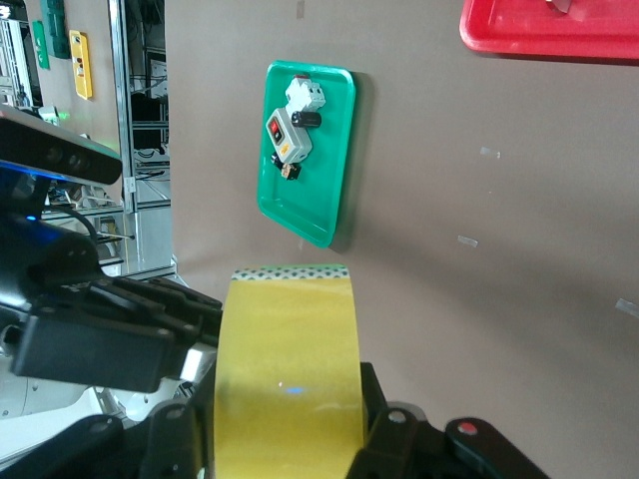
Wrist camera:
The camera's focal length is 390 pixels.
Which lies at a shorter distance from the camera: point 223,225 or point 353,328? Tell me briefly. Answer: It looks like point 353,328 is nearer.
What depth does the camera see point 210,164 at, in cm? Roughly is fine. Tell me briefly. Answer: Close to 115 centimetres.
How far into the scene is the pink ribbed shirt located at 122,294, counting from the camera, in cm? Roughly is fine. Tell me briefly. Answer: I don't see a pink ribbed shirt.
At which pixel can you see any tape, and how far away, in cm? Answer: 291,369, 13 centimetres
